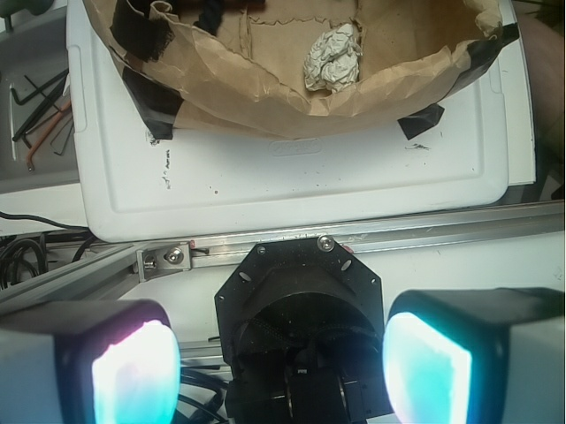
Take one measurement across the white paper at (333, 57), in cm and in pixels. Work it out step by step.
Real size ≈ 4.6 cm
Edge pixels: (305, 57), (358, 57)
Apparent size = 358 - 305 = 53 px
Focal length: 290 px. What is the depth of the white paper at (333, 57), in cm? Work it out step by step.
Distance from the camera = focal length × real size / apparent size = 290 × 4.6 / 53 = 25.2 cm
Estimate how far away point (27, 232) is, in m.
0.339
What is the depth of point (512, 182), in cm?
28.0
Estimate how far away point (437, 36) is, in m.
0.233
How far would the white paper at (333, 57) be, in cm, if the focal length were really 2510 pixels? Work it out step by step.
Distance from the camera = focal length × real size / apparent size = 2510 × 4.6 / 53 = 217.8 cm
